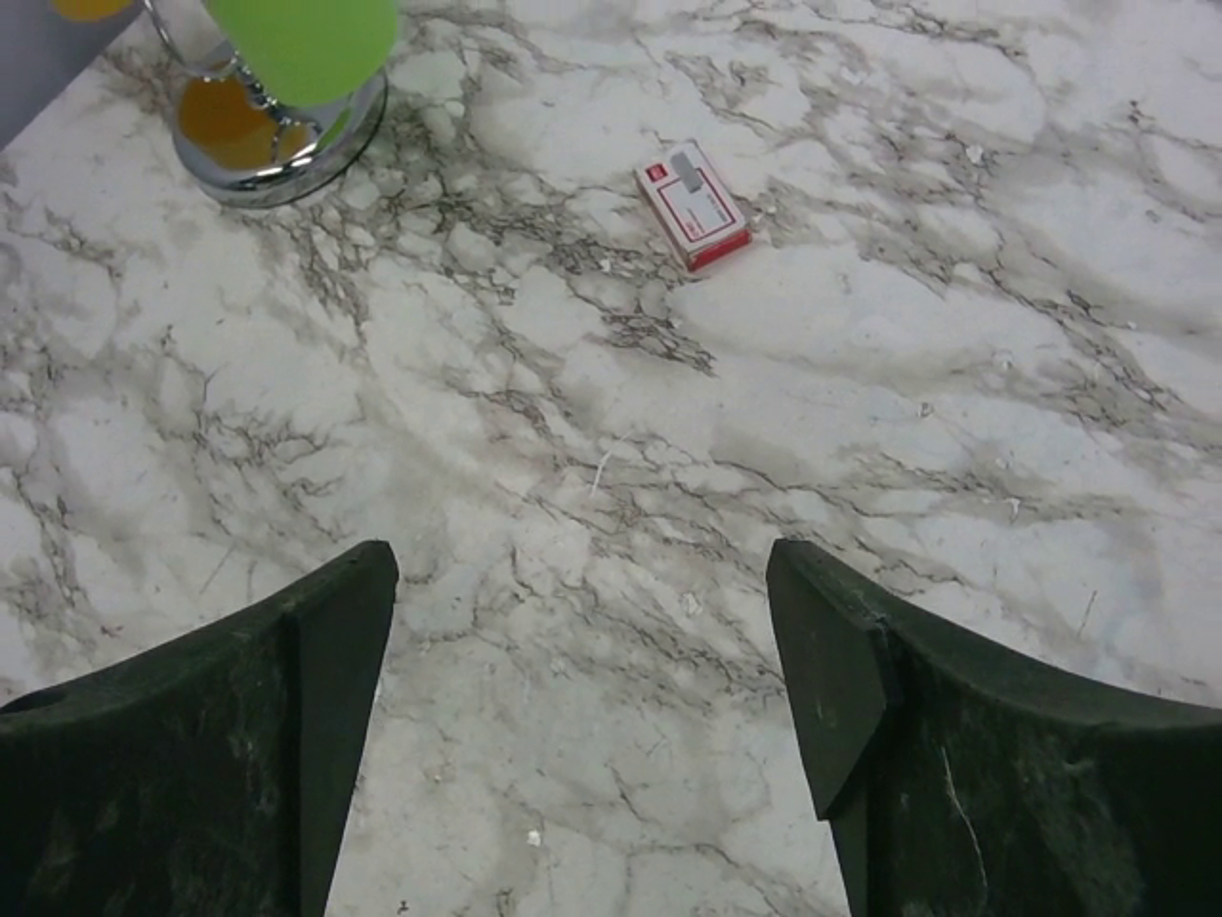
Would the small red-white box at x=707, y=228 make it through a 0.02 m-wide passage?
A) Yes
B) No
B)
